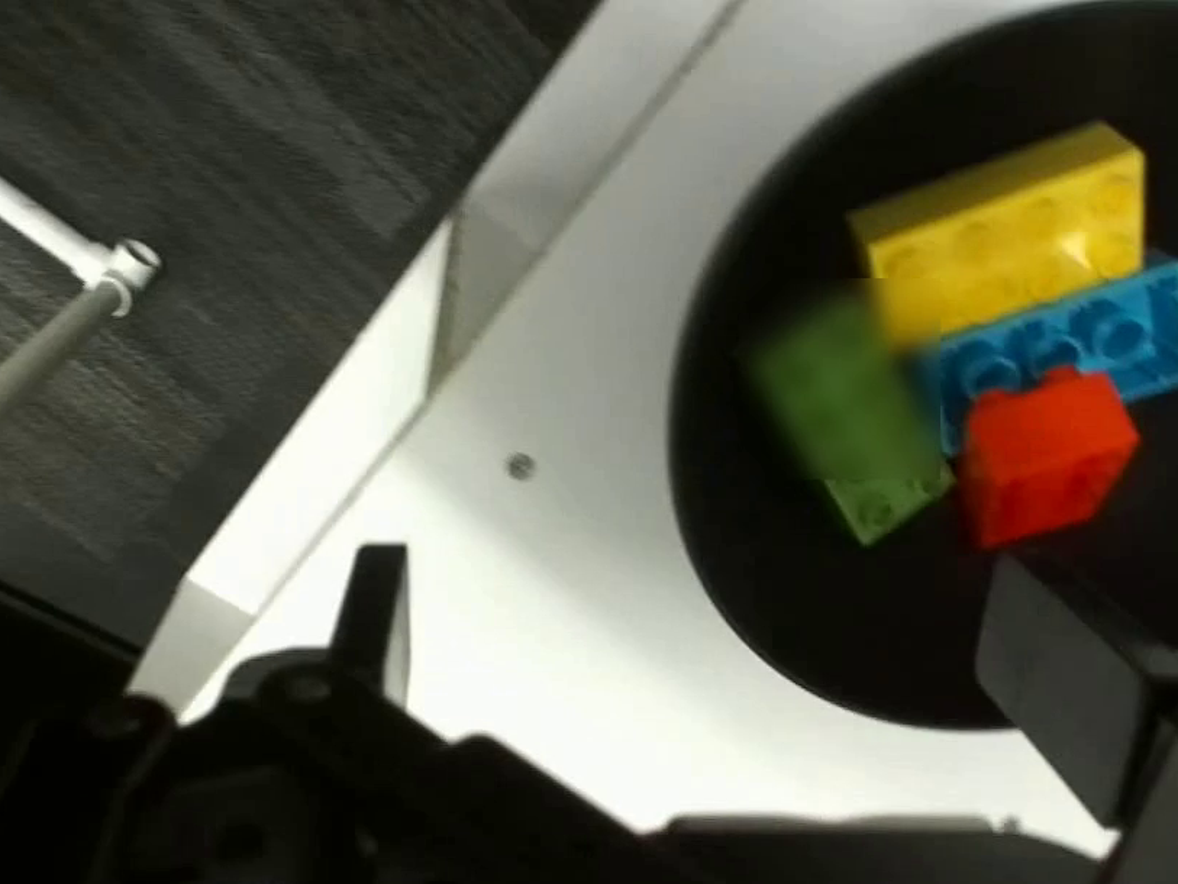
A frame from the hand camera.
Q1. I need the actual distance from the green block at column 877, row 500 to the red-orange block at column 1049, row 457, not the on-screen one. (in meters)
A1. 0.044

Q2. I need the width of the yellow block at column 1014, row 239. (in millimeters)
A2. 36

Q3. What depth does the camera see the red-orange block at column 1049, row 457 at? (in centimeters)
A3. 25.6

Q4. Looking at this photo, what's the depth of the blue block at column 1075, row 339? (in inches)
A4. 10.3

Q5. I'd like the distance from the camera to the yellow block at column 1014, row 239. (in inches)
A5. 9.8

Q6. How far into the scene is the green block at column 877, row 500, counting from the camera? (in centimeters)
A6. 28.7

